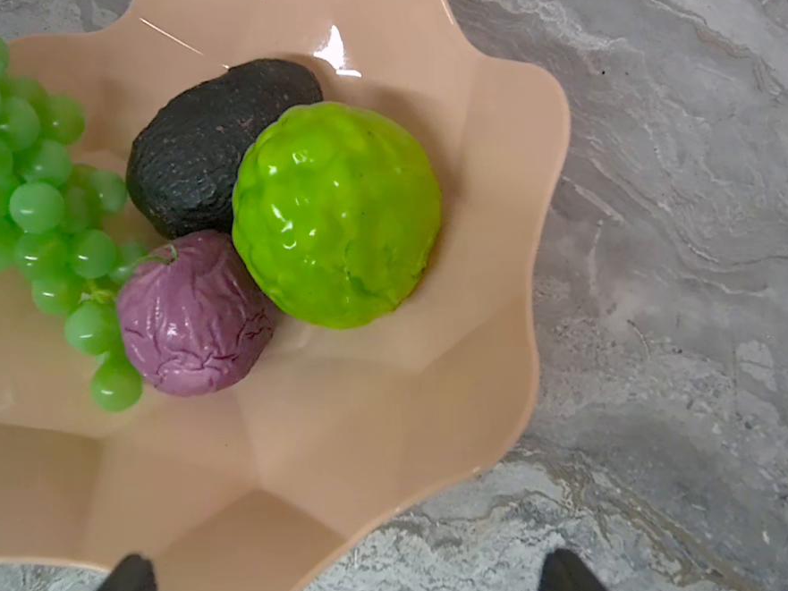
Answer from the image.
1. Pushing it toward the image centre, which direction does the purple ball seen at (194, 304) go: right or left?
right
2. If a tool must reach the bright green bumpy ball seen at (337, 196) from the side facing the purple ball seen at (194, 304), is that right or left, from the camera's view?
left
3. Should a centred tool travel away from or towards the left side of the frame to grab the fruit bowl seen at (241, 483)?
towards
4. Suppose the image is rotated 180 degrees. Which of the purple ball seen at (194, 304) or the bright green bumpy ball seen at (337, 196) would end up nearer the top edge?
the purple ball
